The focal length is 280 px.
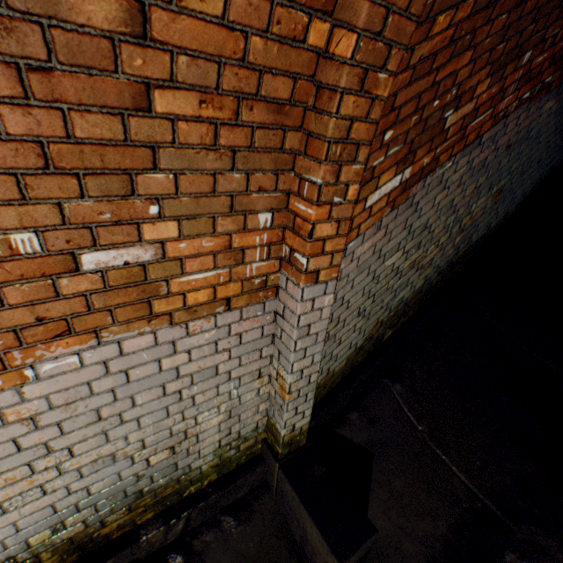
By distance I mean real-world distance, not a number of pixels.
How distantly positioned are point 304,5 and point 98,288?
1.28 m

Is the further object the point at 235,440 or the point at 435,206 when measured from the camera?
the point at 435,206

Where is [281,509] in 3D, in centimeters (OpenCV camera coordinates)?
(0, 191, 235)

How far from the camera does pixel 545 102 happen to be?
2615mm

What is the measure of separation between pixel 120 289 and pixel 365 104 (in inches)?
50.0

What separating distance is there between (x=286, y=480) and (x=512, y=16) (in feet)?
11.2

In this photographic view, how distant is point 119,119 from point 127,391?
1242 millimetres

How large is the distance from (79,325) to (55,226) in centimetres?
43

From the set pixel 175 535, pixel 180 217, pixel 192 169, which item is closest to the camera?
pixel 192 169

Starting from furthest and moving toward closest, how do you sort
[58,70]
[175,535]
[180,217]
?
[175,535], [180,217], [58,70]

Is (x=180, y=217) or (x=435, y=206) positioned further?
(x=435, y=206)

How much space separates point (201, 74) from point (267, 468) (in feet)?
8.84

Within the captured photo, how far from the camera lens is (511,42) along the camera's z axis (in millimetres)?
1879

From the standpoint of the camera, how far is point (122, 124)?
2.98 feet

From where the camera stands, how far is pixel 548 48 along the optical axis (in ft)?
7.25

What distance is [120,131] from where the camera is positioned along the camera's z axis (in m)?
0.92

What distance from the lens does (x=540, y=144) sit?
2965mm

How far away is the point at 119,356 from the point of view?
134 centimetres

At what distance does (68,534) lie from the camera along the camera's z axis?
1.64 meters

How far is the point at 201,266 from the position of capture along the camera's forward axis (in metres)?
1.35

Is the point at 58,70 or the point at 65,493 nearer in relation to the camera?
the point at 58,70

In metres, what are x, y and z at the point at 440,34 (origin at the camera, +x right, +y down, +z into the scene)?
(0.81, -1.26, 1.44)

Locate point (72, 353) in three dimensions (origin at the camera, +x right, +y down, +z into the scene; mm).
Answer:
(-898, 308, 1210)
